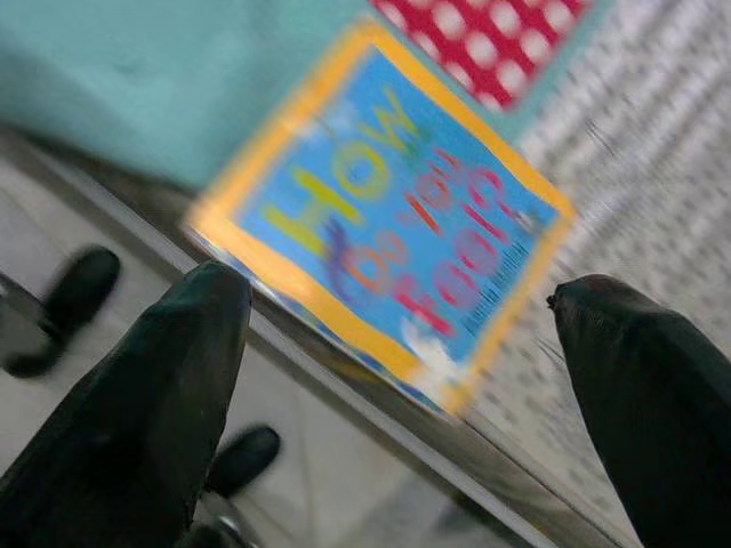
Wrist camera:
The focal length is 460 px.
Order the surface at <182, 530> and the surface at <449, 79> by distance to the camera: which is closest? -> The surface at <182, 530>
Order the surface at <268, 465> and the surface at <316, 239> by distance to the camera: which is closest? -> The surface at <316, 239>
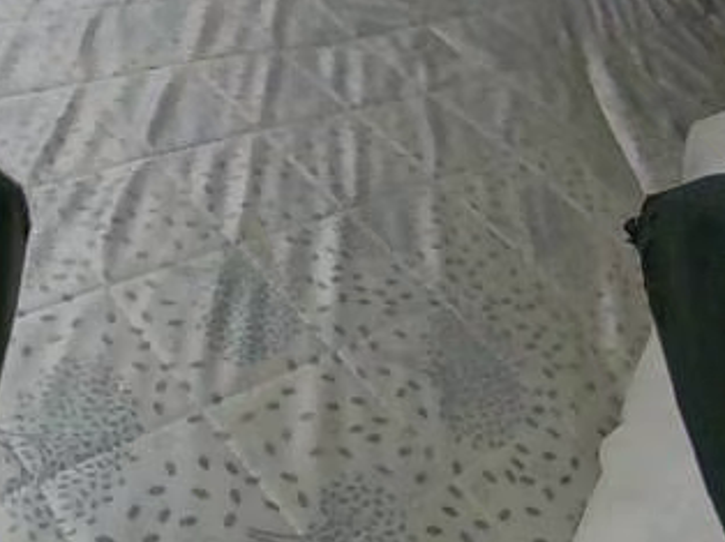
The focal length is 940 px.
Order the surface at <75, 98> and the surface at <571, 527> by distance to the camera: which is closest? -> The surface at <571, 527>
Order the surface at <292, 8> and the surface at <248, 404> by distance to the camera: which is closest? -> The surface at <248, 404>
